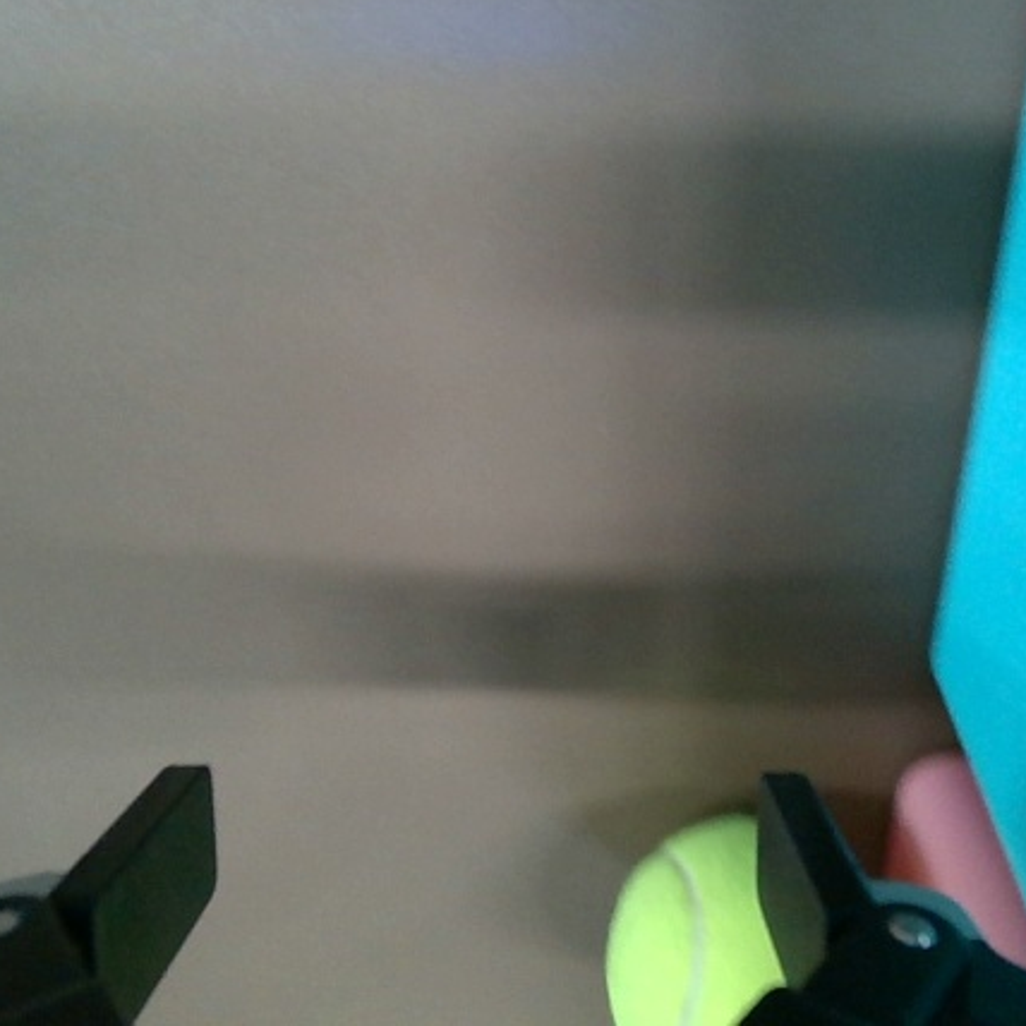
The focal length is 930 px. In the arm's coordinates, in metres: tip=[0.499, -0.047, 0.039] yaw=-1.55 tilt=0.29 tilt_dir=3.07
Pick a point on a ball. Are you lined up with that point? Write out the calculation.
Ball: pixel (693, 940)
Spot straight below the gripper: (509, 636)
Error right in the image ≈ 0.039 m
Error up in the image ≈ -0.051 m
Image right, in the arm's axes = (cos(yaw), sin(yaw)) = (cos(-1.55), sin(-1.55)) = (0.021, -1.000)
Image up, in the arm's axes = (-sin(yaw), cos(yaw)) = (1.000, 0.021)
Move = error right × image right + error up × image up = 0.039 × (0.021, -1.000) + (-0.051) × (1.000, 0.021) = (-0.050, -0.040) m
Target = tip + move = (0.499, -0.047) + (-0.050, -0.040) = (0.449, -0.087) m
Distance to move = √((-0.050)² + (-0.040)²) = 0.064 m
Lined up (within 0.02 m)? 0.064 ≥ 0.02, so no
